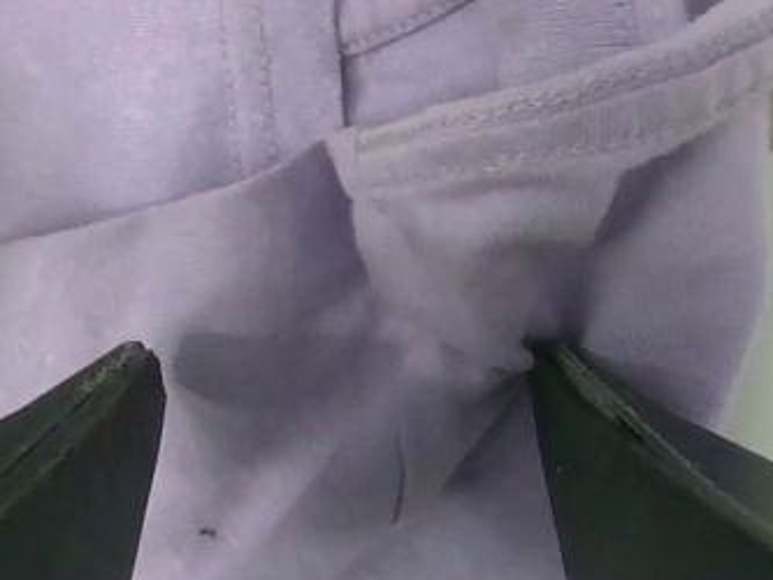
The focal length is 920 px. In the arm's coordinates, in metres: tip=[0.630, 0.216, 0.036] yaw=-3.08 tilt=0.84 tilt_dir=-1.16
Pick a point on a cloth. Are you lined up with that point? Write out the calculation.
Cloth: pixel (398, 131)
Where the gripper would land if lowered straight down: (344, 360)
Offset right in the picture ≈ 0.014 m
Offset up in the picture ≈ 0.037 m
Picture right, in the arm's axes = (cos(yaw), sin(yaw)) = (cos(-3.08), sin(-3.08)) = (-0.998, -0.062)
Picture up, in the arm's axes = (-sin(yaw), cos(yaw)) = (0.062, -0.998)
Move = offset right × picture right + offset up × picture up = 0.014 × (-0.998, -0.062) + 0.037 × (0.062, -0.998) = (-0.012, -0.038) m
New position = tip + move = (0.630, 0.216) + (-0.012, -0.038) = (0.618, 0.178) m
Distance to move = √((-0.012)² + (-0.038)²) = 0.040 m
Lined up (within 0.02 m)? 0.040 ≥ 0.02, so no
